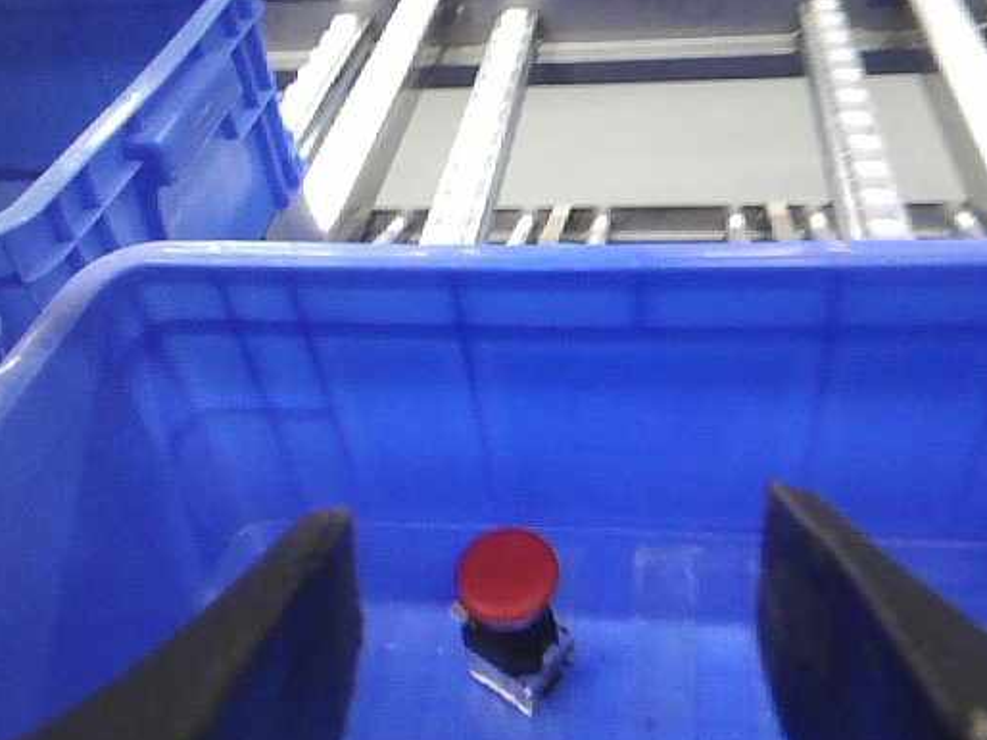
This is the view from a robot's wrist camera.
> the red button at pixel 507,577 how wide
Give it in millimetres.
Roughly 36 millimetres.
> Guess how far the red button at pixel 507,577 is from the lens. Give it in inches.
Roughly 13.1 inches.
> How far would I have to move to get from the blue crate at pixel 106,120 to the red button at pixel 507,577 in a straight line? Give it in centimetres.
Roughly 28.8 centimetres.
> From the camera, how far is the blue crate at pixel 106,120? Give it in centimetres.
Roughly 44.3 centimetres.
